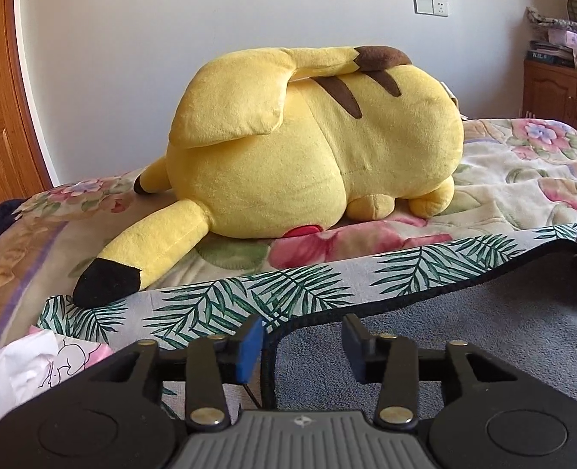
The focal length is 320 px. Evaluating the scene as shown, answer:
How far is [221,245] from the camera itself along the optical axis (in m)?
0.356

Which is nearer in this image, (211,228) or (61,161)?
(211,228)

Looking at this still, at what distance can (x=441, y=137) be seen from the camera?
340 mm

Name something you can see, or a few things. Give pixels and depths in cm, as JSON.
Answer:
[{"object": "grey towel", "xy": [495, 337], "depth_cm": 18.2}, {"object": "palm-leaf cloth", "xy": [258, 299], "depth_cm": 26.0}, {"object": "big yellow plush toy", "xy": [319, 140], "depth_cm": 33.9}]

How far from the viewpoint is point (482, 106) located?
1285 mm

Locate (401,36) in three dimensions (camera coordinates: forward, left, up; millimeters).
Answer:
(1123, -469, 862)

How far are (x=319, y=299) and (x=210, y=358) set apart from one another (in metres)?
0.176

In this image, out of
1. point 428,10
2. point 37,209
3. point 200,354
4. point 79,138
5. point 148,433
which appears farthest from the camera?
point 79,138

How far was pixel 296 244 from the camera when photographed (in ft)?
1.140

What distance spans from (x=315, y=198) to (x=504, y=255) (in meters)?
0.208

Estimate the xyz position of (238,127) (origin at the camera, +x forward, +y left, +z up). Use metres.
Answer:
(0.290, 0.048, 0.102)

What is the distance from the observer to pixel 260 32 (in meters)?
1.101

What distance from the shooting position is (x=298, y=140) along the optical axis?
329mm

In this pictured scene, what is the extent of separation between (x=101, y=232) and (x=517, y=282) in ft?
1.727

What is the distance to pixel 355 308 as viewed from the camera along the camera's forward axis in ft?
0.768

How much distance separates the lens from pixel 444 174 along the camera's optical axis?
36.5 cm

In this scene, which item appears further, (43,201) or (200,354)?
(43,201)

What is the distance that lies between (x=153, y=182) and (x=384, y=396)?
19.63 inches
